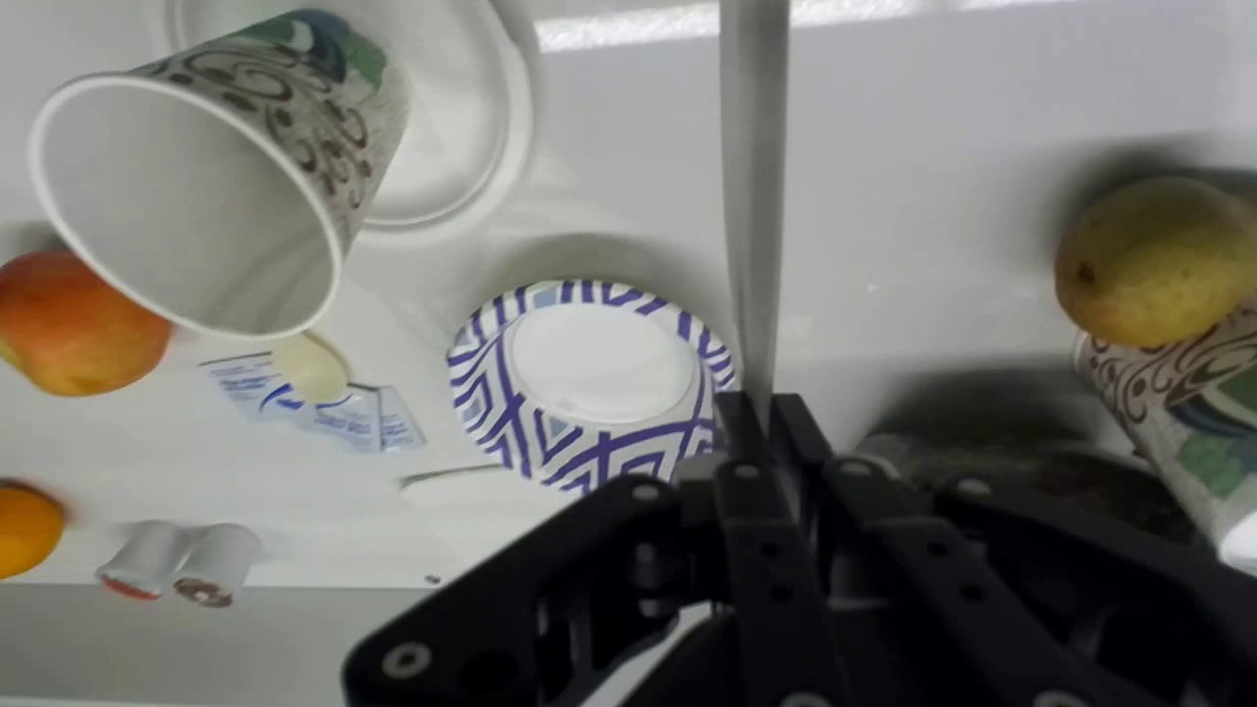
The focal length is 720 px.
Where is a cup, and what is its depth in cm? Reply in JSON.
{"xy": [211, 155], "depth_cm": 27.0}
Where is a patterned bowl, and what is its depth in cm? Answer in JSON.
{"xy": [591, 369], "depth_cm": 39.7}
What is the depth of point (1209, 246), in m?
0.26
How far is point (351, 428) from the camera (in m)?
0.45
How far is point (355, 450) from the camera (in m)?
0.46
